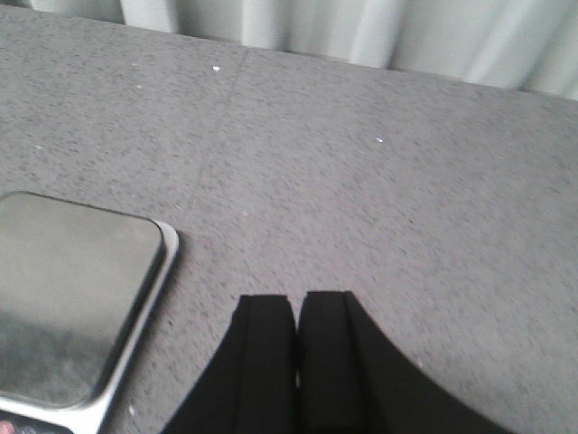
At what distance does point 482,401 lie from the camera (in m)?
0.322

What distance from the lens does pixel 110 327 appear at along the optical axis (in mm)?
296

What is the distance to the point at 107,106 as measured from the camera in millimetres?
457

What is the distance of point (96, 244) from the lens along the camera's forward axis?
1.074 ft

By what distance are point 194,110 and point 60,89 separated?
0.458ft

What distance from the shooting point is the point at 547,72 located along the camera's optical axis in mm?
528

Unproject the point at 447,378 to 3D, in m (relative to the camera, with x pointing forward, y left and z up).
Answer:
(0.330, -0.119, -0.126)

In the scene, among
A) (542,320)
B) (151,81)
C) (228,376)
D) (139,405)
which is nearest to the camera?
(228,376)

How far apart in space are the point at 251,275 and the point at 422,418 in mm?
304

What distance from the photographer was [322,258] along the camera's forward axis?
0.378m

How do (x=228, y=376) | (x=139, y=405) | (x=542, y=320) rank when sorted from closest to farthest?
1. (x=228, y=376)
2. (x=139, y=405)
3. (x=542, y=320)

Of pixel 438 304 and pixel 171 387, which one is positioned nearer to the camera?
pixel 171 387

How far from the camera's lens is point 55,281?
0.310 m

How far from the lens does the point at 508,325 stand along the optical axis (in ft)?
1.172

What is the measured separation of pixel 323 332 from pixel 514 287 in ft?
1.113

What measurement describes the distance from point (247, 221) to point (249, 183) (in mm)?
43

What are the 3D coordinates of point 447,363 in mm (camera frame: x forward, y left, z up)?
(336, -121, -117)

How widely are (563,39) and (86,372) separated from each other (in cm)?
56.1

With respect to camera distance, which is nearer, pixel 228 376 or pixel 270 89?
pixel 228 376

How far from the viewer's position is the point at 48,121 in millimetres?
439

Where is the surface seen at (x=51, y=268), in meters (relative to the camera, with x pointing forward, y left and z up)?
(0.315, 0.165, -0.044)

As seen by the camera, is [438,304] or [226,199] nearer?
[438,304]

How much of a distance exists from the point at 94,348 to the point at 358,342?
252mm
